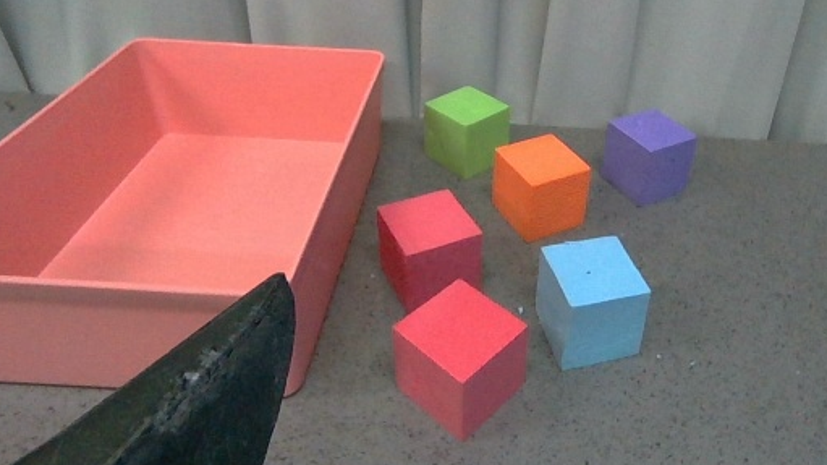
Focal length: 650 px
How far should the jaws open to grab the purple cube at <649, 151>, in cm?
8.3
